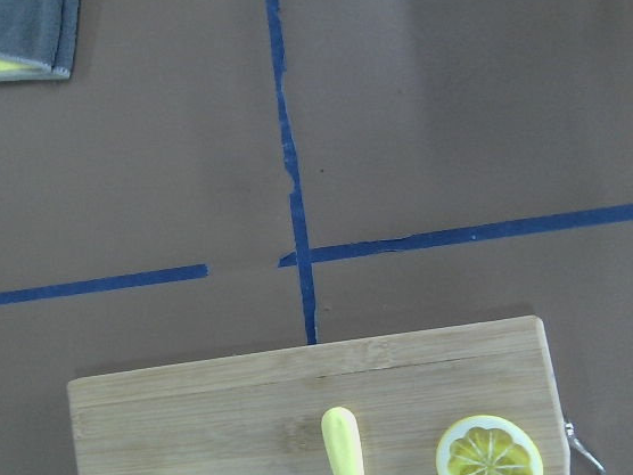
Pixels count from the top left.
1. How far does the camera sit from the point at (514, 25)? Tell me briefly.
About 34.1cm from the camera.
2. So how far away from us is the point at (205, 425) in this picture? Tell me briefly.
Depth: 36.0cm.
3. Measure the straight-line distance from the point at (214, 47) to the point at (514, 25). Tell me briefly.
20.8cm
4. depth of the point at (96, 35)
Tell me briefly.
Roughly 41.0cm from the viewpoint.
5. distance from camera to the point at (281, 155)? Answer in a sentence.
I'd estimate 37.3cm.
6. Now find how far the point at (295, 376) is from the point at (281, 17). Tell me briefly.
Just about 25.1cm.
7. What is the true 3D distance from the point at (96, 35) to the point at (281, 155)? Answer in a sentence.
They're about 18.3cm apart.
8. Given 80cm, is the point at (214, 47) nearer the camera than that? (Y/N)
Y
